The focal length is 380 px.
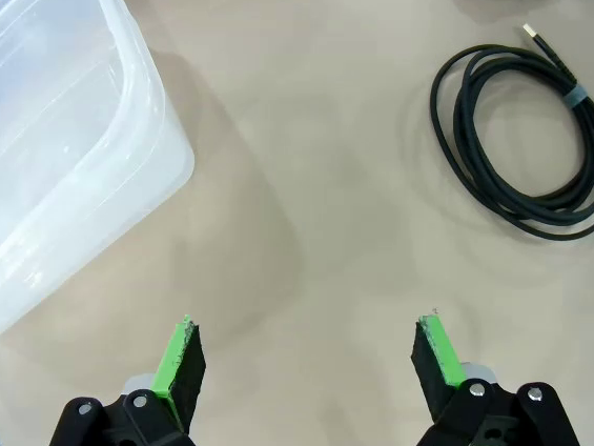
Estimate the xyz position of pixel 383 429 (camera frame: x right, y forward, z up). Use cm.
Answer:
(5.7, 22.4, -13.8)

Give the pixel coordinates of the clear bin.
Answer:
(69, 159)

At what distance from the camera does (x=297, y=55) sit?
10.43 inches

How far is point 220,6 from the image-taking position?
281 mm

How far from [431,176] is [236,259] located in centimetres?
14.2

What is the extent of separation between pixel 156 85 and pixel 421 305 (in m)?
0.200

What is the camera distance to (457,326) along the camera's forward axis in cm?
22.7

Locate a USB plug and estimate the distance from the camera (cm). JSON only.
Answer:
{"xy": [530, 32], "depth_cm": 22.9}

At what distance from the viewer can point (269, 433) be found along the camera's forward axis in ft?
0.767

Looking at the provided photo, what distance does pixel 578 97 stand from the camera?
21.5 centimetres

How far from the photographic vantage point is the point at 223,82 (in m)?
0.270

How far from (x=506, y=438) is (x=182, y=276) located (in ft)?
0.727

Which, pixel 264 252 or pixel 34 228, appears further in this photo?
pixel 264 252

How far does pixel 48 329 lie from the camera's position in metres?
0.267

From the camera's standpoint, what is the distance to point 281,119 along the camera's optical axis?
0.260 m

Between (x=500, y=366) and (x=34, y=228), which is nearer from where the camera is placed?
(x=34, y=228)

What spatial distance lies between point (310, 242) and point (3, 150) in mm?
307

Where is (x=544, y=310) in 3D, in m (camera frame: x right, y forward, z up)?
(0.169, 0.218, -0.060)

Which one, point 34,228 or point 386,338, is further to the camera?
point 386,338
